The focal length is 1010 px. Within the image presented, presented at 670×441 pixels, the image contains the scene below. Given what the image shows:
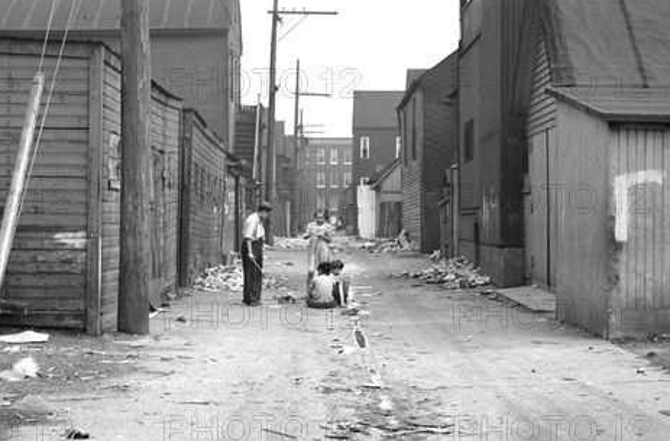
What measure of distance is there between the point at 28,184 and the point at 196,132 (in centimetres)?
985

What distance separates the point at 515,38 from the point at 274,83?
2348cm

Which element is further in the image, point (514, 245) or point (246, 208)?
point (246, 208)

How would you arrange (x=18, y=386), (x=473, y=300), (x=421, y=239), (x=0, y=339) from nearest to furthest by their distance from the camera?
(x=18, y=386) < (x=0, y=339) < (x=473, y=300) < (x=421, y=239)

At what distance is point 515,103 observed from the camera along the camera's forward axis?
21709mm

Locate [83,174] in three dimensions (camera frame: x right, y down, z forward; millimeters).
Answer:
(-3172, -584, 12586)

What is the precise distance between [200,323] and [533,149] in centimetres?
909

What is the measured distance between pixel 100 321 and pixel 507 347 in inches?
204

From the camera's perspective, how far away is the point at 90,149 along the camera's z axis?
12.6 m

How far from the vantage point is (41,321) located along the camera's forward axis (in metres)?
12.6

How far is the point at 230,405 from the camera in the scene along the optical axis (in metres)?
8.75

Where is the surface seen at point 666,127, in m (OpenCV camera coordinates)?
(4.24, -1.18, 13.01)

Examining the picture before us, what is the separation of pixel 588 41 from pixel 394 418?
1046 cm

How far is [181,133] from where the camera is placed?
67.1ft

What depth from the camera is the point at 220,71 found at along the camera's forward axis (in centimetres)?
4403

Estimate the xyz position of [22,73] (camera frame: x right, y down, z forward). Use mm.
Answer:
(-3884, -1835, 12411)

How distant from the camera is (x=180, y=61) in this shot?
43.7 metres

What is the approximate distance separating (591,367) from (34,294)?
22.4ft

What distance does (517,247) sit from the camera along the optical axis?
21.7 meters

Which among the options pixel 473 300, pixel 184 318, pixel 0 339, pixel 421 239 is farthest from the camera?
pixel 421 239

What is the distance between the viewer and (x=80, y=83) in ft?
41.3

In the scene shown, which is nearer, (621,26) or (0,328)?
(0,328)

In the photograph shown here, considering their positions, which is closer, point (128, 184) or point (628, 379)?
point (628, 379)
